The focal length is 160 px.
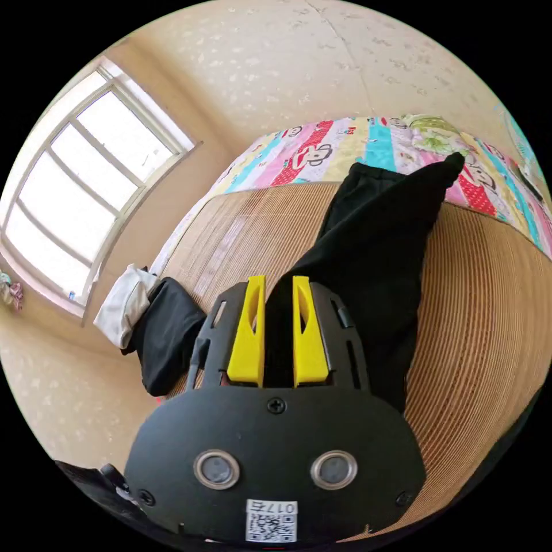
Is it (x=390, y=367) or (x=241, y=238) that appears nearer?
(x=390, y=367)

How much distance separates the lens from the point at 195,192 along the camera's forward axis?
1.380 m

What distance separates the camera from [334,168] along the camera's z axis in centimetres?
49.0

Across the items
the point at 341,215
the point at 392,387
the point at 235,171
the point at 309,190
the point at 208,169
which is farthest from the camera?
the point at 208,169

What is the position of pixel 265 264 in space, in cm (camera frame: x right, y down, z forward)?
(-3.0, -4.6, 42.2)

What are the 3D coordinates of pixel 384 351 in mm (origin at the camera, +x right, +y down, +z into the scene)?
(180, 115, 220)

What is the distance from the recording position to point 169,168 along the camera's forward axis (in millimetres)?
1110

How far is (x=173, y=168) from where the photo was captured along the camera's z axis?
113.5 centimetres

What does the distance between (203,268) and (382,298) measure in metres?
0.562

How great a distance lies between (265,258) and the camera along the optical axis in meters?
0.435

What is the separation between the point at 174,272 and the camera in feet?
2.204

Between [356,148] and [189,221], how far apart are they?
991 mm

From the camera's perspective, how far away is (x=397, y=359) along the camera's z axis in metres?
0.205

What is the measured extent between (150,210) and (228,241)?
1.273 meters

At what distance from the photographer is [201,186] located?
1.400 metres

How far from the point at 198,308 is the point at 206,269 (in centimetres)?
18.0

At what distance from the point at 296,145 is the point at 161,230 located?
1375 millimetres

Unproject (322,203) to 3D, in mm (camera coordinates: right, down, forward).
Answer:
(134, -230, 429)

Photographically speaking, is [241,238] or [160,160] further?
[160,160]

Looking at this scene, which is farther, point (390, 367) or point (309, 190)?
point (309, 190)

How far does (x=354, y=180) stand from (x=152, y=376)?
0.830m

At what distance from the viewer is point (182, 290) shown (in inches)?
19.83

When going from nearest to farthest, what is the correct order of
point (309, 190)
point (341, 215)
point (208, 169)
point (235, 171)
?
1. point (341, 215)
2. point (309, 190)
3. point (235, 171)
4. point (208, 169)
